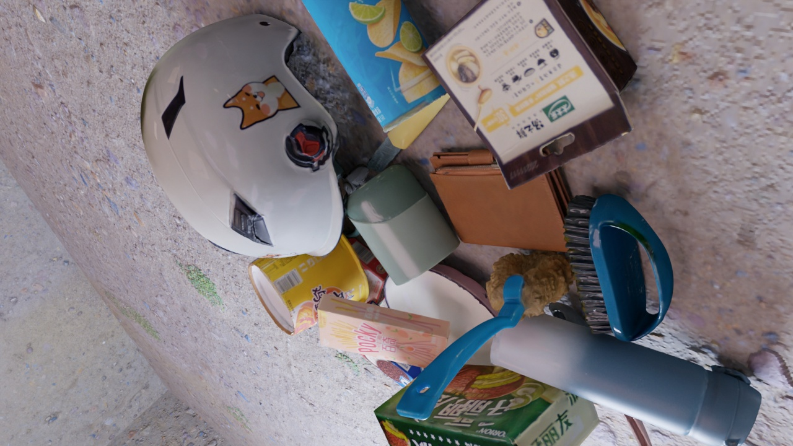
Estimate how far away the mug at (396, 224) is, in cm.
60.6
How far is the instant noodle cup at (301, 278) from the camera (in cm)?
74.7
